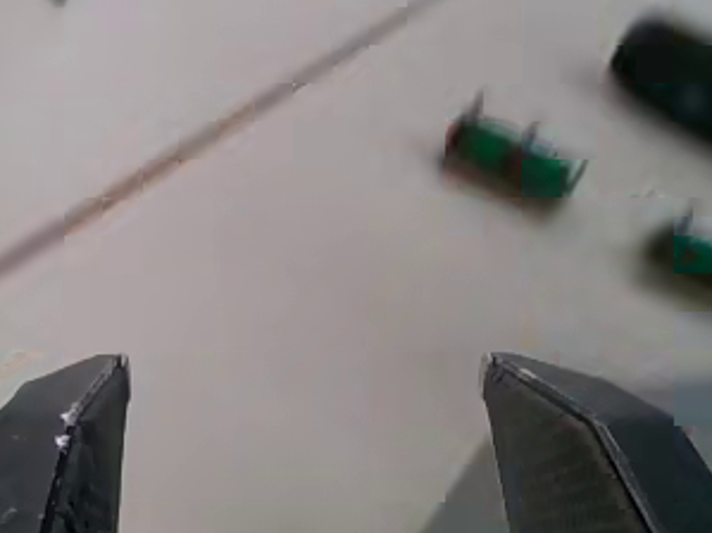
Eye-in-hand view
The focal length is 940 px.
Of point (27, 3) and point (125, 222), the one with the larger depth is point (27, 3).
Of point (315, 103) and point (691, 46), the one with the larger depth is point (691, 46).
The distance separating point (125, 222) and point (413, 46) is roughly 18.0 cm.
